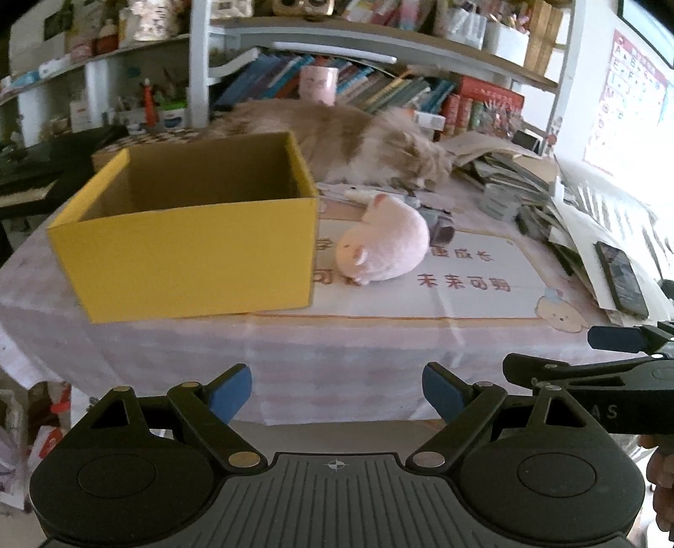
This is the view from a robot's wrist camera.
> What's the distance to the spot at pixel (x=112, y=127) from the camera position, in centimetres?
Around 62.9 centimetres.
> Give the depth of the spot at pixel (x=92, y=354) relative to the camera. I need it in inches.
It's roughly 11.6 inches from the lens.
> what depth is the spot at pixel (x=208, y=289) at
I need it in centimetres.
Around 25.9 centimetres.
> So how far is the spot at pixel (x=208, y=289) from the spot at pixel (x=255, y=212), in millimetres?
Close to 86 millimetres.
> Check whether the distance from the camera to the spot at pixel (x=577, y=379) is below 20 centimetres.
yes
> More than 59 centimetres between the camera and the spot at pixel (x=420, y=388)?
no
